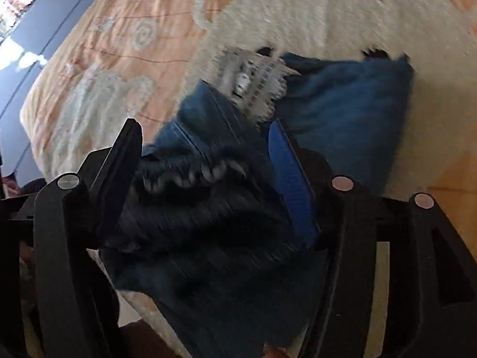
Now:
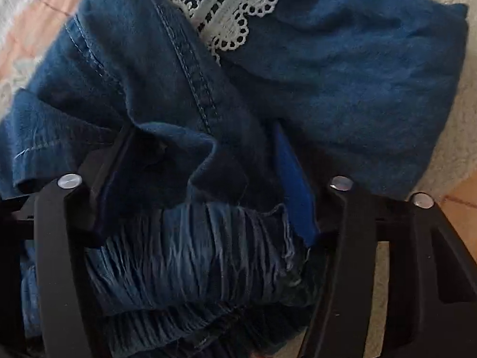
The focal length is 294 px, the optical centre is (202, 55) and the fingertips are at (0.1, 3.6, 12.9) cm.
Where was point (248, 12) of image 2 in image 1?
[271, 97]
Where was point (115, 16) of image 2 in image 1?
[197, 116]
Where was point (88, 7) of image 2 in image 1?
[182, 115]
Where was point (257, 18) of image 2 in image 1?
[277, 99]
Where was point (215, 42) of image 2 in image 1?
[255, 117]
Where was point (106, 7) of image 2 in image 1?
[192, 112]
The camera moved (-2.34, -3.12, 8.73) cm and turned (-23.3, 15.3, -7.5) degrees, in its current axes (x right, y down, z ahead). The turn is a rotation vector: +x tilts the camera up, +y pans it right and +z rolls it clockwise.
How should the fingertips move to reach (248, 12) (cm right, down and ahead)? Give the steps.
In image 1: (271, 97)
Lens distortion: small
With the camera's turn undone = (271, 97) rotated by (23.3, -15.3, 7.5) degrees = (193, -21)
Parallax in x = 193 - 248 = -55 px
Pixels from centre = 193 - 202 = -9 px
Depth = (focal length * move right - pixels from centre * move ahead) / parallax = (294 * (-2.34) - (-9) * 8.73) / (-55) = (-687.96 - (-78.57)) / (-55) = -609.39 / (-55) = 11.1 cm
Right of the camera = (x - centre x) * depth / focal length = (248 - 202) * 11.1 / 294 = 1.7 cm
Down from the camera = (y - centre y) * depth / focal length = (12 - 55) * 11.1 / 294 = -1.6 cm
From the fingertips = (right, down, depth) - fingertips = (1.7, -1.6, 11.1) - (0.1, 3.6, 12.9) = (1.6, -5.2, -1.8) cm
Between the fingers? no
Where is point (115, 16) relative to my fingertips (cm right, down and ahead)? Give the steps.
In image 1: (197, 116)
Lens distortion: too large to triangulate
Depth by eye: about 12.4 cm
Right of the camera = (x - centre x) * depth / focal length = (115 - 202) * 12.4 / 294 = -3.7 cm
Down from the camera = (y - centre y) * depth / focal length = (16 - 55) * 12.4 / 294 = -1.6 cm
From the fingertips = (right, down, depth) - fingertips = (-3.7, -1.6, 12.4) - (0.1, 3.6, 12.9) = (-3.8, -5.2, -0.5) cm
Between the fingers? no
